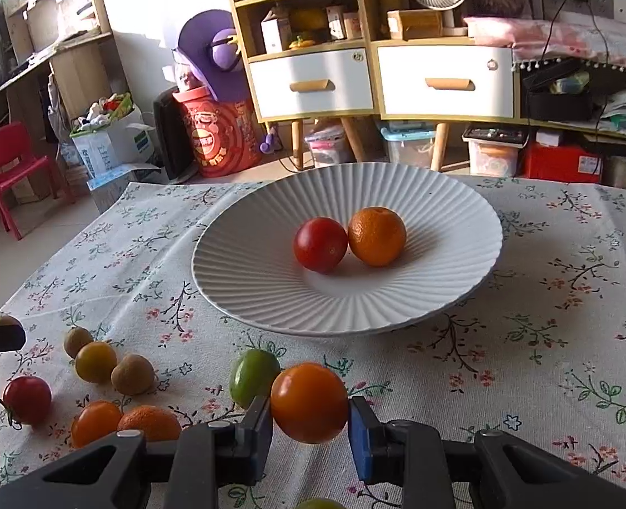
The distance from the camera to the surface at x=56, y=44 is 1295 millimetres.
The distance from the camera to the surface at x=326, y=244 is 277 millimetres.
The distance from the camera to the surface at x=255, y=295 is 251 millimetres.
